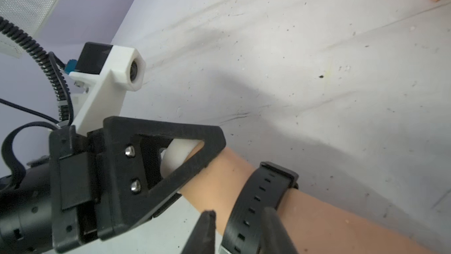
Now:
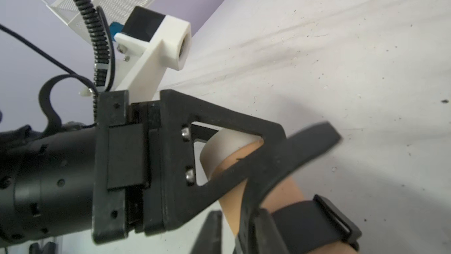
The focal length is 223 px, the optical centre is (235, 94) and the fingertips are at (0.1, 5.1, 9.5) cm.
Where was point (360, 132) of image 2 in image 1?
[267, 108]
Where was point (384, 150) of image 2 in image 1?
[282, 122]
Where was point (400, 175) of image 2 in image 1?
[290, 141]
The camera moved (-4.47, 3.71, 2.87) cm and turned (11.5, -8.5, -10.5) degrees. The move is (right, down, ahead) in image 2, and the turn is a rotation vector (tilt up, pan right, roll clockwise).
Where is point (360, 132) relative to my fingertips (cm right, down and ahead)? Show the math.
In image 1: (267, 108)
Lens distortion: small
With the camera's turn undone = (267, 108) rotated by (-11.5, 8.5, 10.5) degrees = (296, 164)
Shift in x = 296 - 360 = -64 px
Pixels from centre = 296 - 235 = 61 px
Depth = (focal length * move right - pixels from centre * move ahead) / shift = (223 * (-4.47) - 61 * 2.87) / (-64) = (-996.81 - 175.07) / (-64) = -1171.88 / (-64) = 18.3 cm
Right of the camera ~ 10.3 cm
Down from the camera ~ 2.9 cm
From the fingertips = (right, down, depth) - fingertips = (10.3, 2.9, 18.3) - (0.1, 5.1, 9.5) = (10.2, -2.2, 8.8) cm
Would the fingertips close on that exact spot? no
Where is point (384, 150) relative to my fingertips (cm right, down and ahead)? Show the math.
In image 1: (282, 122)
Lens distortion: small
With the camera's turn undone = (282, 122) rotated by (-11.5, 8.5, 10.5) degrees = (310, 184)
Shift in x = 310 - 384 = -74 px
Pixels from centre = 310 - 235 = 75 px
Depth = (focal length * move right - pixels from centre * move ahead) / shift = (223 * (-4.47) - 75 * 2.87) / (-74) = (-996.81 - 215.25) / (-74) = -1212.06 / (-74) = 16.4 cm
Right of the camera ~ 11.0 cm
Down from the camera ~ 3.8 cm
From the fingertips = (right, down, depth) - fingertips = (11.0, 3.8, 16.4) - (0.1, 5.1, 9.5) = (10.9, -1.3, 6.9) cm
Would the fingertips close on that exact spot? no
